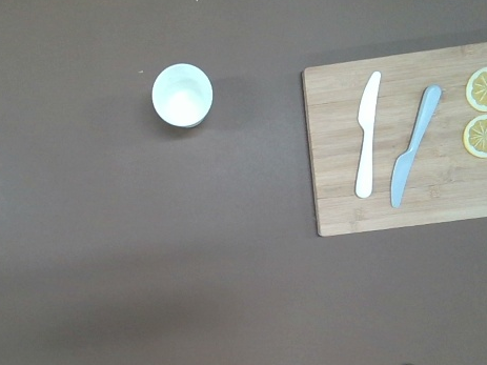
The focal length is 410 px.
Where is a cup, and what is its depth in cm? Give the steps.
Pixel: (181, 88)
Edge pixels: (168, 122), (196, 67)
Apparent span = sqrt((196 - 168)**2 + (122 - 67)**2) = 62 px
Real span ~ 7.8 cm
Distance = focal length * real span / apparent span = 410 * 7.8 / 62 = 51.6 cm
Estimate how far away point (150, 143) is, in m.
0.60
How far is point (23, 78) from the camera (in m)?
0.59
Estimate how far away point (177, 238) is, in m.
0.61
